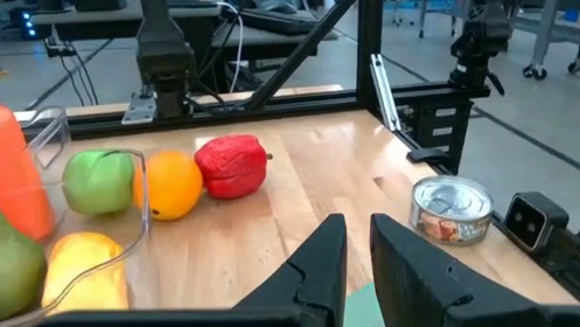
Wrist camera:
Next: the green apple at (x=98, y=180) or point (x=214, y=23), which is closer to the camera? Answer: the green apple at (x=98, y=180)
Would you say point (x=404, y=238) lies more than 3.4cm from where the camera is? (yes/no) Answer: yes
